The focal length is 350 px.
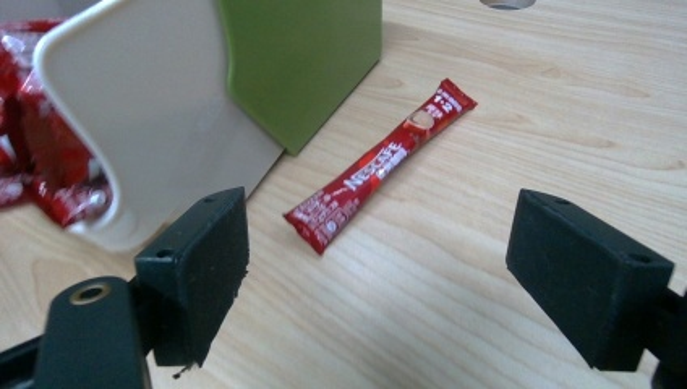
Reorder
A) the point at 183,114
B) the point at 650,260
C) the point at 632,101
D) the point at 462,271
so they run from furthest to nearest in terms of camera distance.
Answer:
the point at 632,101 → the point at 462,271 → the point at 183,114 → the point at 650,260

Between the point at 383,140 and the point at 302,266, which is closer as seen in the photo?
the point at 302,266

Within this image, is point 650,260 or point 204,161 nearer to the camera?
point 650,260

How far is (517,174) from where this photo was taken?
0.637 ft

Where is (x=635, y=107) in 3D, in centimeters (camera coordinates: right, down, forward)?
(18.4, -5.4, 21.9)

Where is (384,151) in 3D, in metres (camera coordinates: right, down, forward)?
(0.023, -0.023, 0.193)

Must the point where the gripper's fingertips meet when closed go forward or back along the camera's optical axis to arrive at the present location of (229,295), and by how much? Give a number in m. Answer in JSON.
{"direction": "back", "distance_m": 0.027}

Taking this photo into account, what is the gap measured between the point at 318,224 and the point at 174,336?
10.8 cm

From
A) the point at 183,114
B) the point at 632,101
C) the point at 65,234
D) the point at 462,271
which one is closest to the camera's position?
the point at 183,114

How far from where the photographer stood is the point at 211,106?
0.481ft

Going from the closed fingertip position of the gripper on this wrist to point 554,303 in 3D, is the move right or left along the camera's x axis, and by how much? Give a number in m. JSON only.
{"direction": "right", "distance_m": 0.040}

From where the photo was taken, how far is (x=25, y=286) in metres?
0.17

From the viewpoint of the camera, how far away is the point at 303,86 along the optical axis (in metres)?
0.20

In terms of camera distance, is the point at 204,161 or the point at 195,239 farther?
the point at 204,161

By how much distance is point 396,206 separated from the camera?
0.613 feet

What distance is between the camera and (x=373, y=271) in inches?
6.49

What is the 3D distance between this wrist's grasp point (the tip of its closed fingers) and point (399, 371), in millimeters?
69

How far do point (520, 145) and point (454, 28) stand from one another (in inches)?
5.71

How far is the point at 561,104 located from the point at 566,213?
0.602ft

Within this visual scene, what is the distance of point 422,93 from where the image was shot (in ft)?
0.81

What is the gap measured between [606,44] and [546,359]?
9.86 inches

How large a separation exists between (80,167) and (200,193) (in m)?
0.05

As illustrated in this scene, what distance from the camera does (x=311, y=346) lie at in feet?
0.48

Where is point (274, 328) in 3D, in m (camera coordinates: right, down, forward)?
(-0.029, 0.058, 0.152)

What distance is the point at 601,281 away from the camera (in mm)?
67

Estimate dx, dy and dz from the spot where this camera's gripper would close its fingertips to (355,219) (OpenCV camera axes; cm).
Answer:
(-0.2, 0.7, 7.1)
